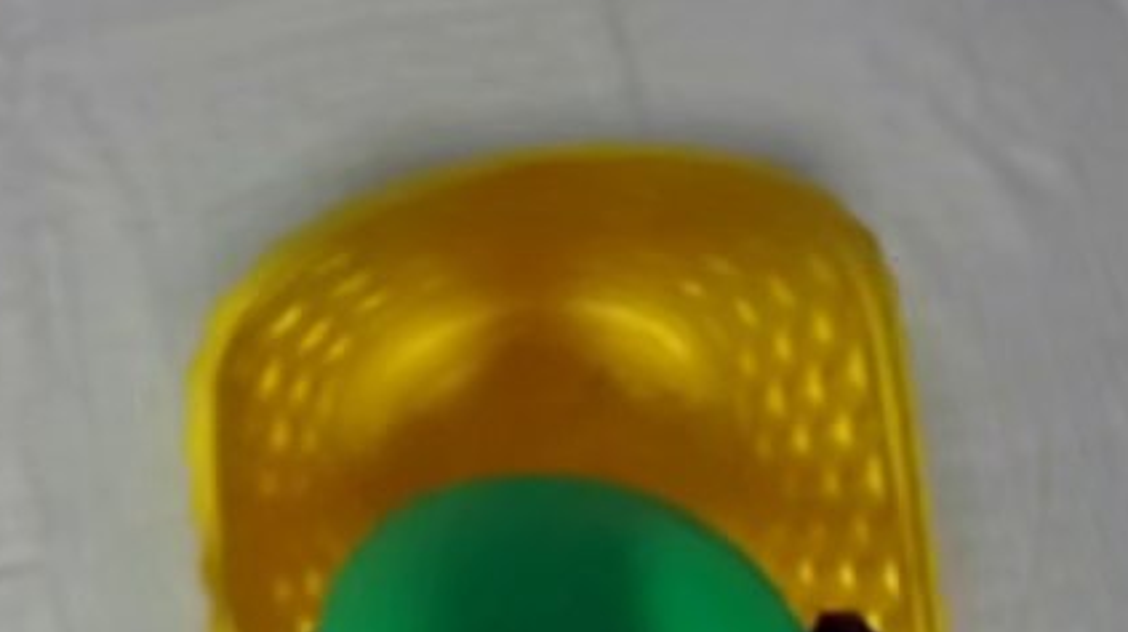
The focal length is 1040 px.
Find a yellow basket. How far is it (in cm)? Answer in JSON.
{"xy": [590, 310], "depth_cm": 35.0}
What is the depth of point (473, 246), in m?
0.313
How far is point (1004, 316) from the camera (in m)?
0.372
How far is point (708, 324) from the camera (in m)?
0.342
